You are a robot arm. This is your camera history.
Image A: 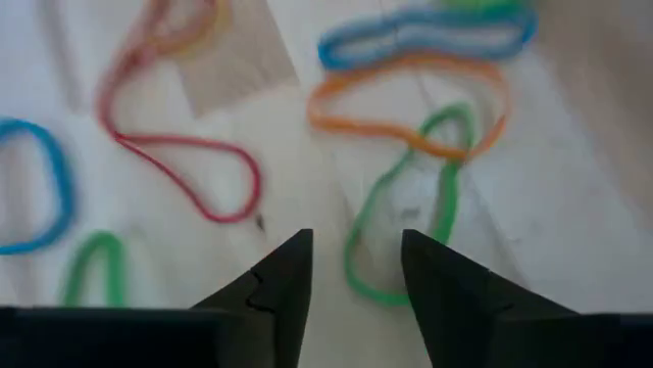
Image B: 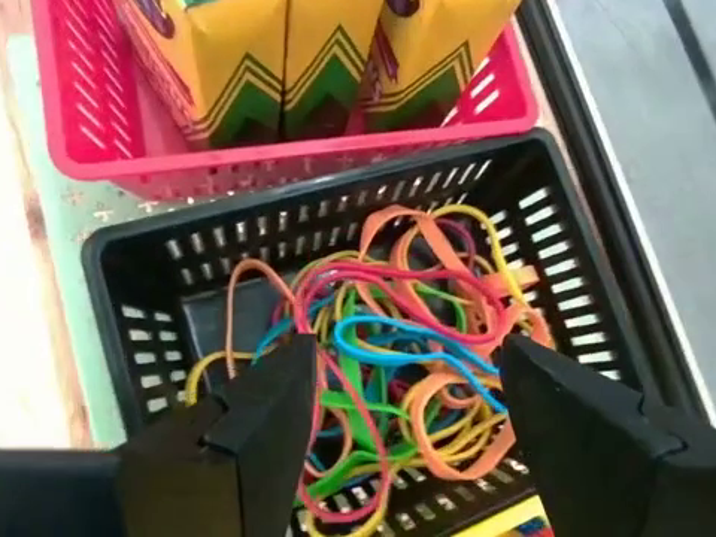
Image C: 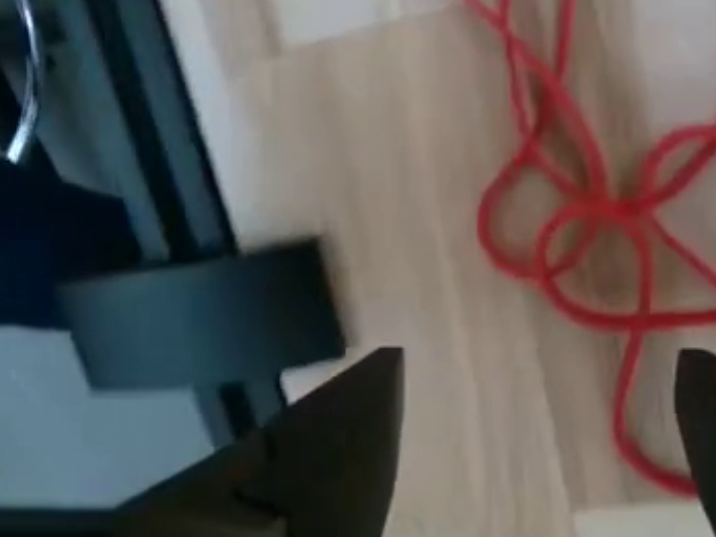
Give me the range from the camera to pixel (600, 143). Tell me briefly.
11.0 cm, roughly.
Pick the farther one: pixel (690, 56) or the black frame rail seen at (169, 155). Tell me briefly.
That's the black frame rail seen at (169, 155).
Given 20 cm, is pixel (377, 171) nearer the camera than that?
yes
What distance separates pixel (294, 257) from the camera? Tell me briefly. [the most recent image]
Roughly 13.1 cm from the viewpoint.
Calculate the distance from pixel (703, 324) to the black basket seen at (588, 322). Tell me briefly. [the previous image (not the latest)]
The distance is about 162.6 cm.
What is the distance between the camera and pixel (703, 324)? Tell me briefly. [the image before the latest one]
146.0 cm, roughly.
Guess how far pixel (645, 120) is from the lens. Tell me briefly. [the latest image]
Somewhere near 10.6 cm.
